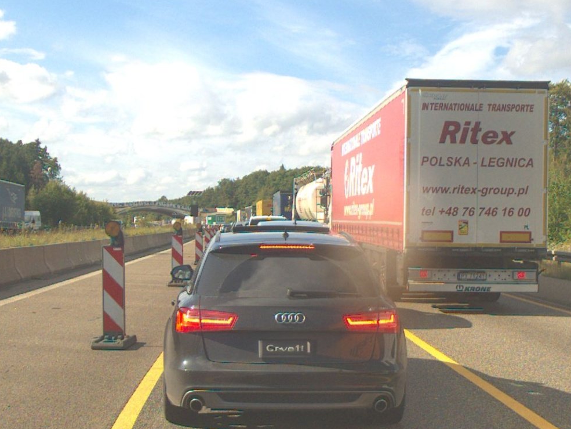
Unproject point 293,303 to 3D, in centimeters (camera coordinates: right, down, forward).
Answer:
(5, 59, 645)

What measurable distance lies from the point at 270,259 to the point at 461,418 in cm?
204

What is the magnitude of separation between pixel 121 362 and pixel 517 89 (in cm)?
912

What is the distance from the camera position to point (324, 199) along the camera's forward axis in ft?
106

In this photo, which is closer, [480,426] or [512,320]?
[480,426]

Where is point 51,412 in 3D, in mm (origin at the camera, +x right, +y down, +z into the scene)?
(-1888, 1524, 7548)

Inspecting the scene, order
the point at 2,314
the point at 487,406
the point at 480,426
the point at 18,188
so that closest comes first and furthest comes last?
the point at 480,426 < the point at 487,406 < the point at 2,314 < the point at 18,188

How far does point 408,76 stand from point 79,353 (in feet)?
26.1

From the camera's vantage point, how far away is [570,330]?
1400 centimetres

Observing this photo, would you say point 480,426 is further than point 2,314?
No

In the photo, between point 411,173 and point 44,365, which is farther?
point 411,173

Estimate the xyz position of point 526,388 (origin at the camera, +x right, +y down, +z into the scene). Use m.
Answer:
(2.32, 1.59, 8.99)

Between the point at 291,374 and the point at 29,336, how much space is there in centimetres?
720

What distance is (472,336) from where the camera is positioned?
13.0 m

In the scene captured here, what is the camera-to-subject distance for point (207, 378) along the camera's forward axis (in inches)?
249

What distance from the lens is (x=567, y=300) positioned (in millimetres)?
19417

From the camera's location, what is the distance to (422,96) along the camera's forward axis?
16337mm

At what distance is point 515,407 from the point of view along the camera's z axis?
313 inches

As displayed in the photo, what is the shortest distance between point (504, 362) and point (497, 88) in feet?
23.2

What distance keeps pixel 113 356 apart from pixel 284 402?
5082 millimetres

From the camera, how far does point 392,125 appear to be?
53.8 ft

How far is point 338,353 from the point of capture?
6.40 m

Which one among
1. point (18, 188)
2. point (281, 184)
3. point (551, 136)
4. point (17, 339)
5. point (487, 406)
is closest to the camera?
point (487, 406)
